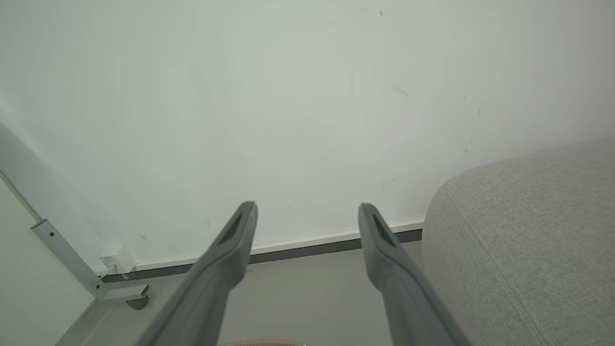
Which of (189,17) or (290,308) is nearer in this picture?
(189,17)

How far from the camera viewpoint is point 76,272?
2.496ft

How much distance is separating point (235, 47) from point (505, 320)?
649 millimetres

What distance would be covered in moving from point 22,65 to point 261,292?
0.889 metres

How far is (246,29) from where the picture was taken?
1.851ft

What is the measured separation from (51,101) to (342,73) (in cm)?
78.2

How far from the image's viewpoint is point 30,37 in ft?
2.014

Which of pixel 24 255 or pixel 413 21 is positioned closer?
pixel 413 21

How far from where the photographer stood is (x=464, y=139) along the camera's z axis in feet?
2.011

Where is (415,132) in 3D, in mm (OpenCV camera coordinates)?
(254, -97, 619)

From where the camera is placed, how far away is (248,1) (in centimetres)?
54.1

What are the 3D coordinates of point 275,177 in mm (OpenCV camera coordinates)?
(-94, 12, 713)

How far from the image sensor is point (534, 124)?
57.9 cm

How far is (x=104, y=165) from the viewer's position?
757 mm

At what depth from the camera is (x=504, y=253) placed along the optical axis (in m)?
0.262

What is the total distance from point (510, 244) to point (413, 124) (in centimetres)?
39.6

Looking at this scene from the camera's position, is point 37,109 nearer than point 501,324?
No
